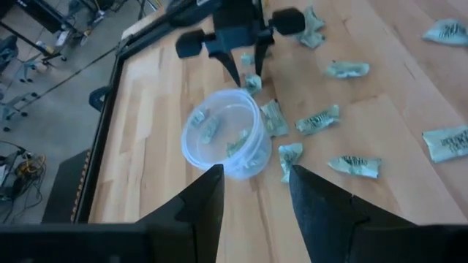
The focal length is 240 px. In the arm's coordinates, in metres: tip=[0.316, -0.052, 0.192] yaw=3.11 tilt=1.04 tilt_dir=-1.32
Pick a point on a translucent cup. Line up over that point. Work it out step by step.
Translucent cup: pixel (225, 133)
Spot straight below the gripper: (322, 247)
Offset right in the image ≈ -0.114 m
Offset up in the image ≈ 0.177 m
Image right, in the arm's axes = (cos(yaw), sin(yaw)) = (cos(3.11), sin(3.11)) = (-1.000, 0.032)
Image up, in the arm's axes = (-sin(yaw), cos(yaw)) = (-0.032, -1.000)
Move = offset right × image right + offset up × image up = -0.114 × (-1.000, 0.032) + 0.177 × (-0.032, -1.000) = (0.108, -0.181) m
Goal = tip + move = (0.316, -0.052) + (0.108, -0.181) = (0.424, -0.233) m
Length of the move = √(0.108² + (-0.181)²) = 0.211 m
Lined up already (within 0.02 m)? 0.211 ≥ 0.02, so no
